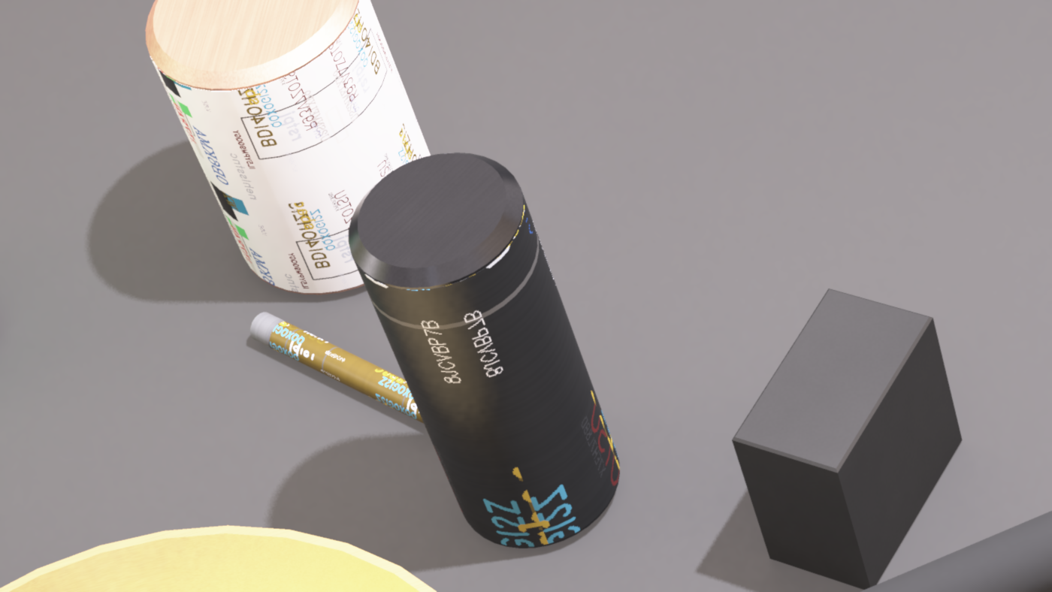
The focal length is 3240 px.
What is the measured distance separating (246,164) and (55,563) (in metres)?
0.151

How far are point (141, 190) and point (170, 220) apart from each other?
0.022 m

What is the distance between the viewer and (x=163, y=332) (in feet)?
3.706

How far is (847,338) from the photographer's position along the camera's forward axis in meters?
0.970

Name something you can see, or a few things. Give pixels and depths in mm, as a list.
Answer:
- pen (334, 363): 1086 mm

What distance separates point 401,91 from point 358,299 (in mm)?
75

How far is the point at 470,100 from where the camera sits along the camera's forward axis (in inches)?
46.02

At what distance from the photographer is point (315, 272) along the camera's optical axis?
1.108 m

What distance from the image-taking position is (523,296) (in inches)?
37.32

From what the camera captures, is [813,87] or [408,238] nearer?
[408,238]

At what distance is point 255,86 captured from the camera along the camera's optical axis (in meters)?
1.043

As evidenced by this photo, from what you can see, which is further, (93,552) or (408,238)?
(93,552)

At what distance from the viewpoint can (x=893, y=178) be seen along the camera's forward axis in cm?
109.2

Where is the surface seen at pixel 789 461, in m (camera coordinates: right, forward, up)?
(0.077, 0.948, -0.048)

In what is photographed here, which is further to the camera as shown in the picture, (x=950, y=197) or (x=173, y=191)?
(x=173, y=191)

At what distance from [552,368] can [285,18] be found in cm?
16.3

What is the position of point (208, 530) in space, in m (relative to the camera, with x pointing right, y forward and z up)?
(-0.098, 1.003, -0.073)

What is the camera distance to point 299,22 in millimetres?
1050
